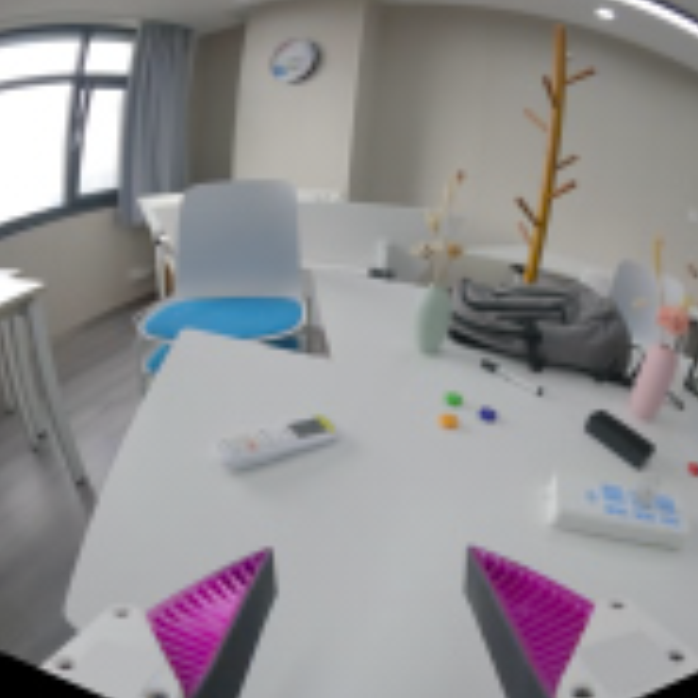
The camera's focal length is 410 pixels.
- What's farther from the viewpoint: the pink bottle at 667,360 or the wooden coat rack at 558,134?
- The wooden coat rack is the farther one.
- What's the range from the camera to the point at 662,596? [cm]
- I'd say 30.2 centimetres.
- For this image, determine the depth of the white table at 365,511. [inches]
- Somewhere near 17.4 inches.
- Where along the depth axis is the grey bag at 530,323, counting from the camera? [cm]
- About 84.0 centimetres from the camera.
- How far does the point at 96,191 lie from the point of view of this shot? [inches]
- It's about 99.9 inches away.
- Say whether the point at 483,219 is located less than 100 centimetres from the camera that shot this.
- no
